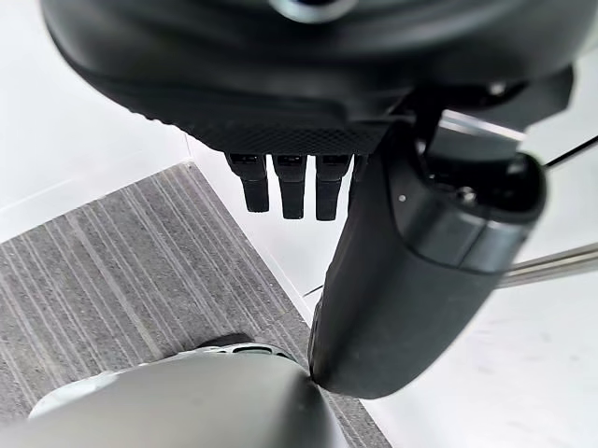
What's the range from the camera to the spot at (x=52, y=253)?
Maybe 575 mm.

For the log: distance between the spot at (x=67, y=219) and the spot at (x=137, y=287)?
Roughly 207 mm.

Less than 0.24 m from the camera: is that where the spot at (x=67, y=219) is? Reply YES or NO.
NO

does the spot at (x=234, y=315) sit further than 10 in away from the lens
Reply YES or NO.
YES

